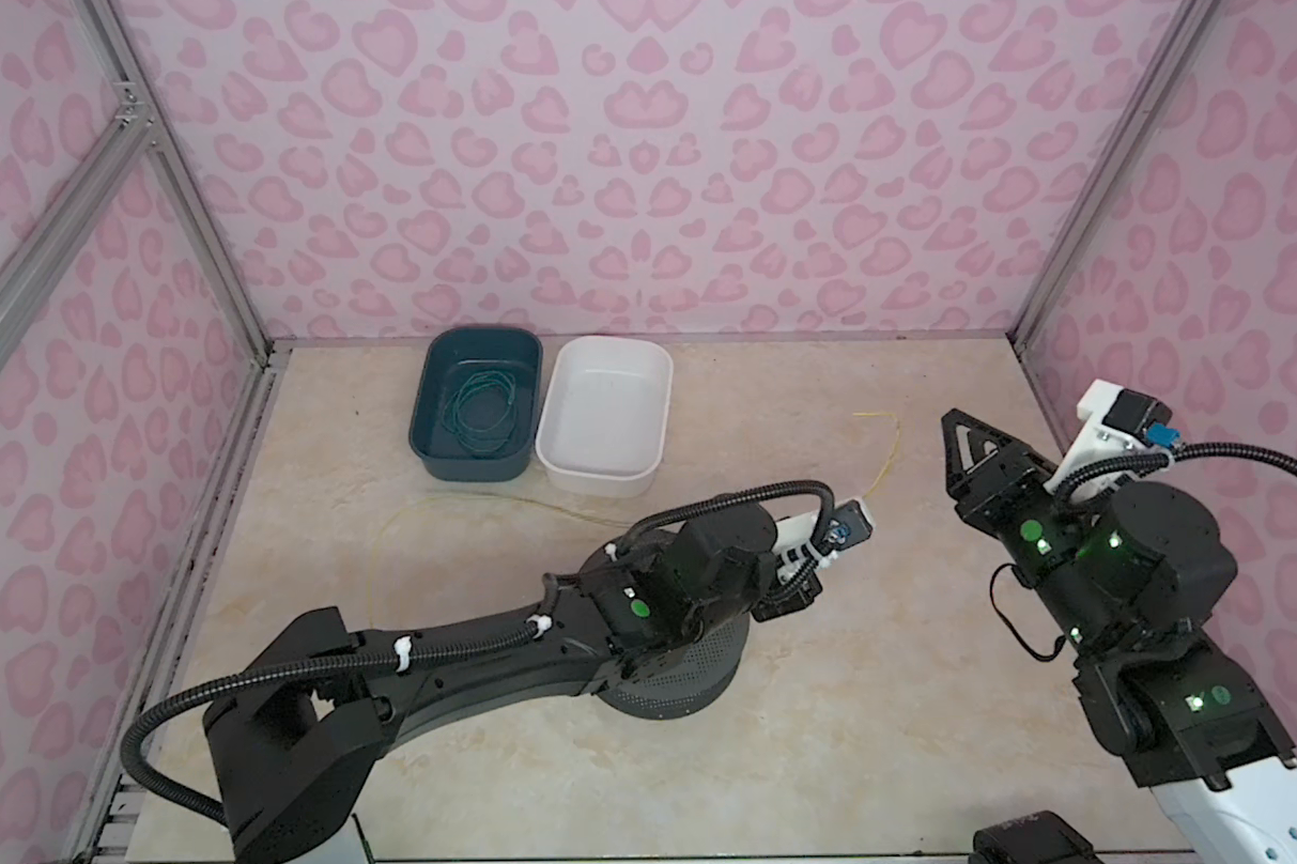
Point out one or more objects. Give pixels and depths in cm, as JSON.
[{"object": "white plastic tray", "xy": [605, 412], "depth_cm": 116.0}, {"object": "green cable", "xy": [484, 443], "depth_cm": 109.3}, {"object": "dark teal plastic bin", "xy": [477, 413], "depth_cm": 116.3}]
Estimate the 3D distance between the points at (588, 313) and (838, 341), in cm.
39.3
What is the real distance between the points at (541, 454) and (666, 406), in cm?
18.2
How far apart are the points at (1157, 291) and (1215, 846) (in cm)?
74.3
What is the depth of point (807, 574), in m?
0.681
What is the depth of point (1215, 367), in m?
0.903
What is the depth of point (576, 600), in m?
0.573
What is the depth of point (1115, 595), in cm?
49.5
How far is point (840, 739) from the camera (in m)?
0.855
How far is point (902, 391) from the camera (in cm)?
116.7
